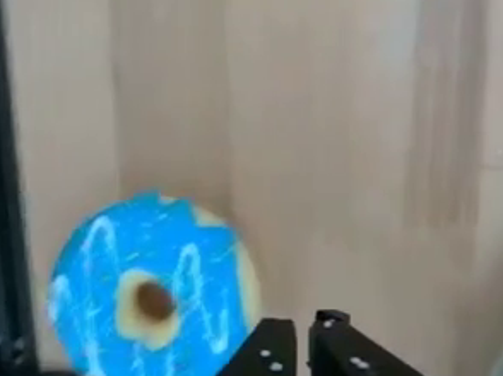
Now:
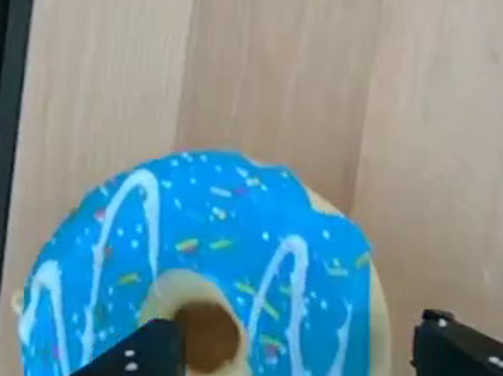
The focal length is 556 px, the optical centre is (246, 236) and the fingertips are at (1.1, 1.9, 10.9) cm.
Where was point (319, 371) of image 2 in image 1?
[215, 313]
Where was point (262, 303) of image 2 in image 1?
[179, 282]
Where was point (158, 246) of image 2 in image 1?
[118, 259]
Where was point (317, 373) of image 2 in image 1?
[215, 314]
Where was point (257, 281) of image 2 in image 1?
[174, 270]
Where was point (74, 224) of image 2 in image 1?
[69, 252]
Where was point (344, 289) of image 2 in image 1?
[221, 268]
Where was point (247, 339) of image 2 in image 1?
[175, 302]
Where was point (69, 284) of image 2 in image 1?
[74, 286]
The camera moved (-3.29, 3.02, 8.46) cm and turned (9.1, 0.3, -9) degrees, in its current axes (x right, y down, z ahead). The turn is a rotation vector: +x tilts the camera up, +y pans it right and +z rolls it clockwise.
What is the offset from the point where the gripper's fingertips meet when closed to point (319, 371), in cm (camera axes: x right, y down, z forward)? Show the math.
Same point in image 1: (215, 313)
Lens distortion: small
With the camera's turn undone = (215, 313) rotated by (-9.1, -0.3, 9) degrees = (192, 399)
Disparity in x = 192 - 319 = -127 px
Pixels from centre = 192 - 246 = -54 px
Depth = (focal length * move right - pixels from centre * move ahead) / disparity = (556 * (-3.29) - (-54) * 8.46) / (-127) = (-1829.24 - (-456.84)) / (-127) = -1372.4 / (-127) = 10.8 cm
Right of the camera = (x - centre x) * depth / focal length = (319 - 246) * 10.8 / 556 = 1.4 cm
Down from the camera = (y - centre y) * depth / focal length = (371 - 236) * 10.8 / 556 = 2.6 cm
From the fingertips = (right, down, depth) - fingertips = (1.4, 2.6, 10.8) - (1.1, 1.9, 10.9) = (0.3, 0.7, -0.1) cm
Between the fingers? yes
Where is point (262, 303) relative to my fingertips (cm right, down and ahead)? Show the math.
Same point in image 1: (179, 282)
Lens distortion: small
With the camera's turn undone = (179, 282) rotated by (-9.1, -0.3, 9) degrees = (161, 361)
Disparity in x = 161 - 262 = -101 px
Pixels from centre = 161 - 246 = -85 px
Depth = (focal length * move right - pixels from centre * move ahead) / disparity = (556 * (-3.29) - (-85) * 8.46) / (-101) = (-1829.24 - (-719.1)) / (-101) = -1110.14 / (-101) = 11.0 cm
Right of the camera = (x - centre x) * depth / focal length = (262 - 246) * 11.0 / 556 = 0.3 cm
Down from the camera = (y - centre y) * depth / focal length = (303 - 236) * 11.0 / 556 = 1.3 cm
From the fingertips = (right, down, depth) - fingertips = (0.3, 1.3, 11.0) - (1.1, 1.9, 10.9) = (-0.8, -0.6, 0.1) cm
Between the fingers? yes
